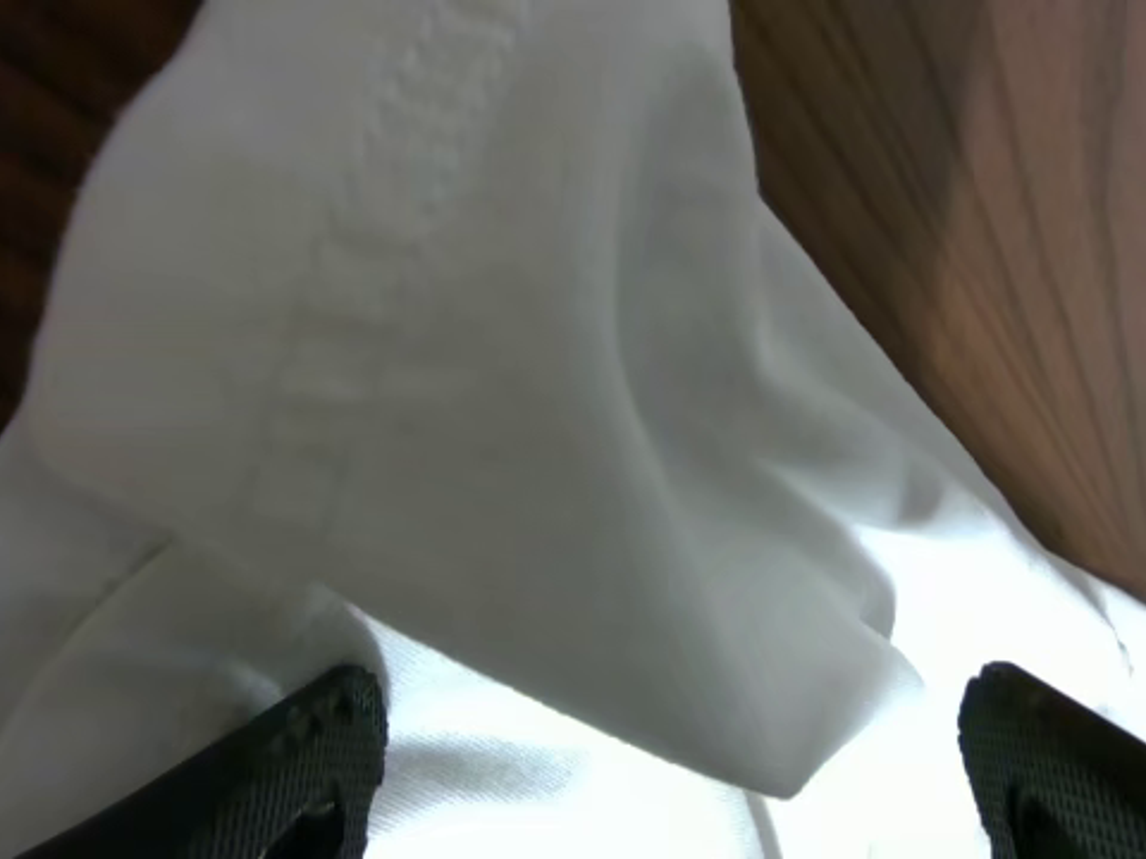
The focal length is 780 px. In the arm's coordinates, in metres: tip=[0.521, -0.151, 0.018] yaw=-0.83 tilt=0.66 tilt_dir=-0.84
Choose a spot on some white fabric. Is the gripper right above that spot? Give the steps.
White fabric: pixel (464, 380)
Going straight down, the gripper lands at: (593, 632)
Error right in the picture: about -0.012 m
Error up in the picture: about 0.039 m
Picture right, in the arm's axes = (cos(yaw), sin(yaw)) = (cos(-0.83), sin(-0.83)) = (0.675, -0.738)
Picture up, in the arm's axes = (-sin(yaw), cos(yaw)) = (0.738, 0.675)
Move = error right * picture right + error up * picture up = -0.012 * (0.675, -0.738) + 0.039 * (0.738, 0.675) = (0.021, 0.035) m
Target = tip + move = (0.521, -0.151) + (0.021, 0.035) = (0.542, -0.116) m
Length of the move = sqrt(0.021^2 + 0.035^2) = 0.041 m
Lined up (within 0.02 m)? 0.041 >= 0.02, so no
